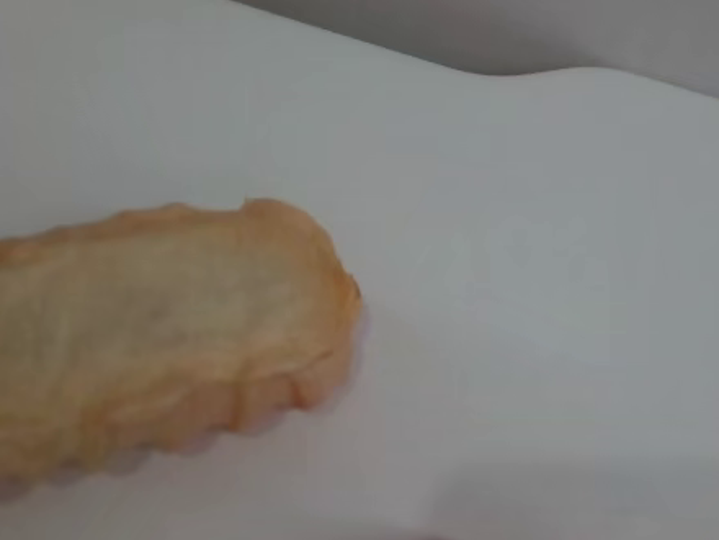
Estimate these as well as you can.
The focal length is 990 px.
- pixel [628, 326] distance from viewpoint: 300 mm
- distance from camera to pixel [427, 229]: 309 mm
- measured depth of pixel [342, 200]: 310 mm
- depth separation pixel [428, 365] to pixel [142, 76]: 43 mm
